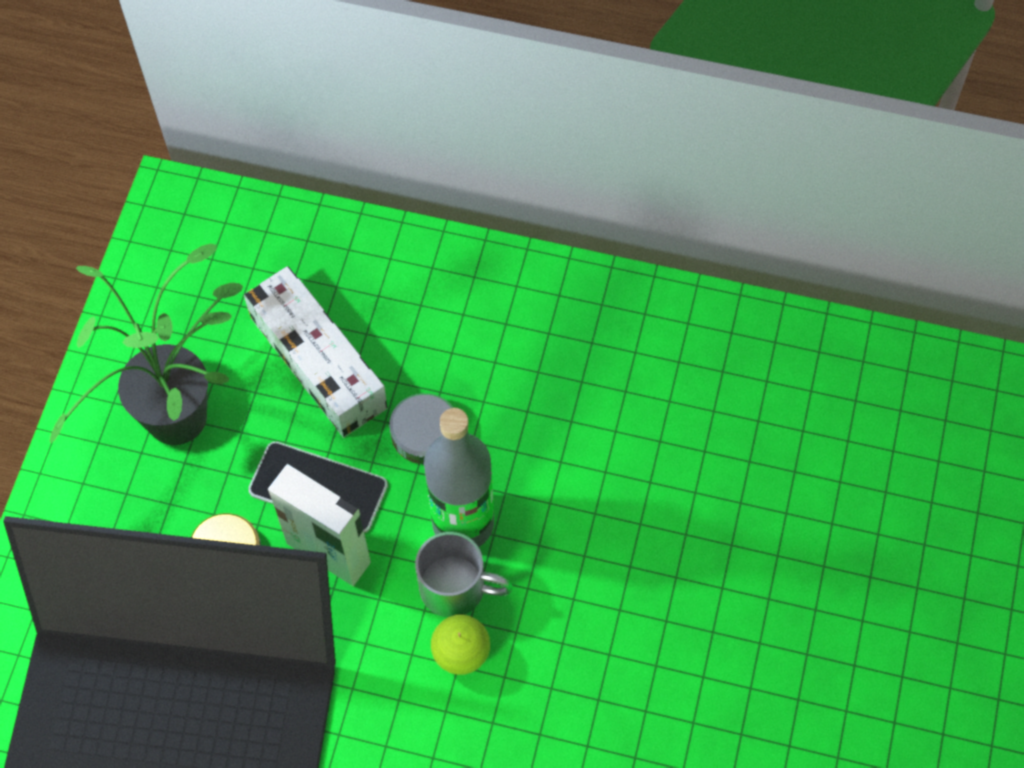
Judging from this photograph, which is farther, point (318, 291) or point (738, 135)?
point (318, 291)

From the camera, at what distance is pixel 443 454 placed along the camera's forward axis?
2091 mm

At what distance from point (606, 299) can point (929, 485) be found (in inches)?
18.51

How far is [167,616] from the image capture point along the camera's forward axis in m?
2.178

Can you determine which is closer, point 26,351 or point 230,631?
point 230,631

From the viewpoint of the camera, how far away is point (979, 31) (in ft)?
10.086

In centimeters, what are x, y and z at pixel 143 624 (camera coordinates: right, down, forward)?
(-42.9, 28.0, 219.7)

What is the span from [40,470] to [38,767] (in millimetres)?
377

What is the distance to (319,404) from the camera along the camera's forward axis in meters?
2.364

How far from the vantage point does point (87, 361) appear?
240.6cm

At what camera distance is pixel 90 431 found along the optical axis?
7.756 feet

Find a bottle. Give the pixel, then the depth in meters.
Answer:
(460, 480), 2.110 meters

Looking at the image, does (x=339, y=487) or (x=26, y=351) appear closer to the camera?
(x=339, y=487)

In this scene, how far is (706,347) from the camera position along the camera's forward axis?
2405mm

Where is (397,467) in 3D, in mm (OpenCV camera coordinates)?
(-142, 103, 2339)

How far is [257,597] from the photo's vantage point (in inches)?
83.66

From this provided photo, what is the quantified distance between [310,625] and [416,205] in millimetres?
715

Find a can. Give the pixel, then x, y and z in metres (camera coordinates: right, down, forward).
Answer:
(417, 425), at (-0.116, 0.051, 2.325)

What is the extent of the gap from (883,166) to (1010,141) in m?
0.165
